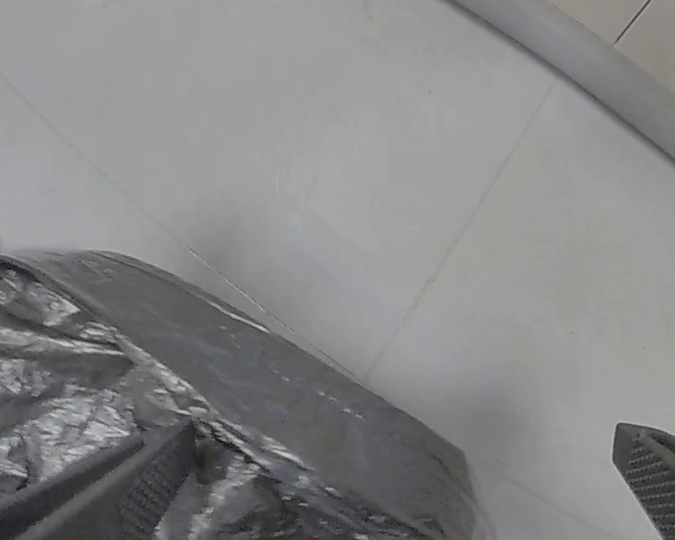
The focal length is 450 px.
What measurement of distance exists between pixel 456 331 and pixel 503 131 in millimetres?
236

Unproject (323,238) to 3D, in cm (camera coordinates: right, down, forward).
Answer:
(-1.3, -2.7, 39.2)

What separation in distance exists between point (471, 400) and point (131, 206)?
1.100 ft

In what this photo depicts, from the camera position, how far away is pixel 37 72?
0.409 meters

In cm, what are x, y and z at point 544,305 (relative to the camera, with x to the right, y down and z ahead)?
(19.5, 3.7, 39.7)

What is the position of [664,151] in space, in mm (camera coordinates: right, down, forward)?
(436, -150, 487)

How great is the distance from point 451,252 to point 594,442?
8.76 inches

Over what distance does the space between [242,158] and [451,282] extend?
0.730 ft

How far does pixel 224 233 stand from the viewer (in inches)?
15.03

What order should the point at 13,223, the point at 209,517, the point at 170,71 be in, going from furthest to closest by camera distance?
the point at 170,71 → the point at 13,223 → the point at 209,517

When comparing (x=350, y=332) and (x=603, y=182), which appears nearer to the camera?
(x=350, y=332)

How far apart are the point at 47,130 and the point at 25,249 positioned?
0.404ft

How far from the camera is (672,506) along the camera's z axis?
0.068 m

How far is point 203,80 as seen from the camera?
43.0cm

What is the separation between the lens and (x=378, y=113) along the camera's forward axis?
17.46 inches

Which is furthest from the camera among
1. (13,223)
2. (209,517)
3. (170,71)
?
(170,71)

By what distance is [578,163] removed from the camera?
45.8 cm

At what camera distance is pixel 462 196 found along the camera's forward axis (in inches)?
16.68

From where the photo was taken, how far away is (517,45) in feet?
1.677

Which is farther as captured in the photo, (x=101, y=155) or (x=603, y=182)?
(x=603, y=182)

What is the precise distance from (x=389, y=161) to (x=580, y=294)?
0.232 metres

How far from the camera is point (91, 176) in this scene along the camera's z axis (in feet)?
1.252

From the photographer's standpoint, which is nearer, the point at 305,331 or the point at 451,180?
the point at 305,331
